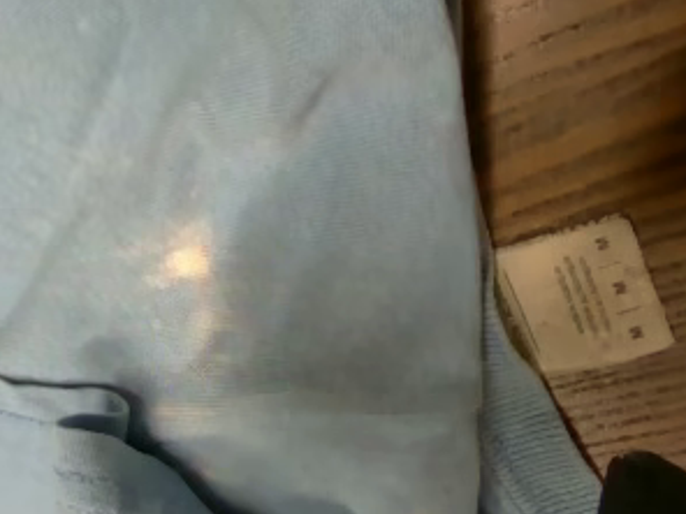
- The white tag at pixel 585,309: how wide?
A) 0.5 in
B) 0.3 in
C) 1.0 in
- C
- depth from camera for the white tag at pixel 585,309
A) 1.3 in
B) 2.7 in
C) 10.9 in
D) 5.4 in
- D
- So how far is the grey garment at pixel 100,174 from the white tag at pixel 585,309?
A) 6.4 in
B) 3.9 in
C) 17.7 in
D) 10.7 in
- B
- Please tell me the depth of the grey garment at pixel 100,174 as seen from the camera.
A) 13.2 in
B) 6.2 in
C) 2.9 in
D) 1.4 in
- B
